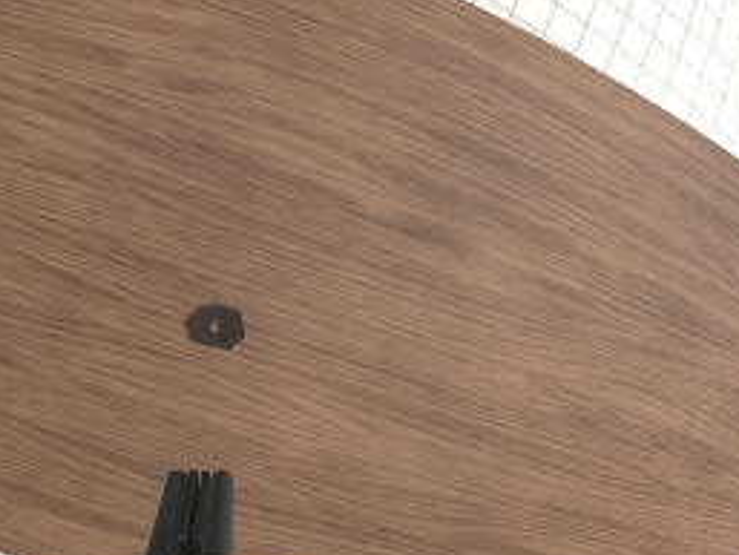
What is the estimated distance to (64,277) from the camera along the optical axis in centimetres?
25.5

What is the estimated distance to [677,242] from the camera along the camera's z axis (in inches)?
12.68

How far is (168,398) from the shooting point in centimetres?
27.3

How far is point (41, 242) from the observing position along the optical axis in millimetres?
251

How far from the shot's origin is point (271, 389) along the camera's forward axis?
28.3cm

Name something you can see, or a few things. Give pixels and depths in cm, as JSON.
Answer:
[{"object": "nut", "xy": [222, 340], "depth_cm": 26.8}]

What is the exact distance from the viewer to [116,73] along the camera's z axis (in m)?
0.248
